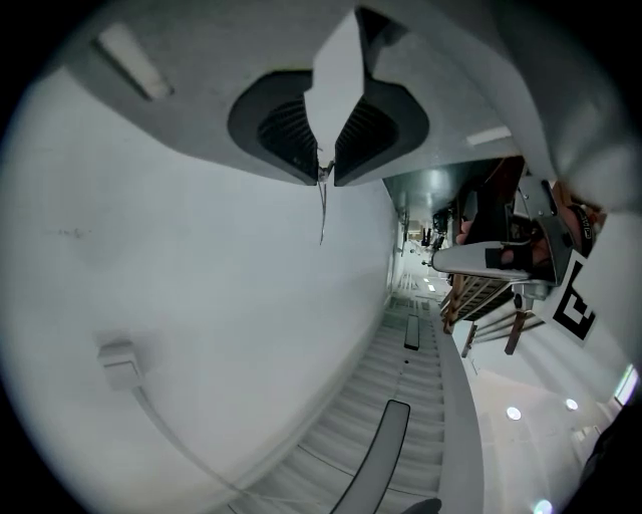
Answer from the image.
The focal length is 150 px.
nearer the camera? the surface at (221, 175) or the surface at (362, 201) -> the surface at (221, 175)
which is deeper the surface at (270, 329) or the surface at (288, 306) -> That would be the surface at (288, 306).
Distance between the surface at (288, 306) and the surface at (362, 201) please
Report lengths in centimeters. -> I get 103.4 cm.
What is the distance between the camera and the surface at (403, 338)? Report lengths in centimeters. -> Estimated at 234.2 cm.
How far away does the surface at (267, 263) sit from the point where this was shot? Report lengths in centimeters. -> The depth is 46.5 cm.
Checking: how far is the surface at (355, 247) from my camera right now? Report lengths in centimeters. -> Roughly 114.1 cm.
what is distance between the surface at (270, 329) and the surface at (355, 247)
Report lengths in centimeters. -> Straight line: 85.0 cm.
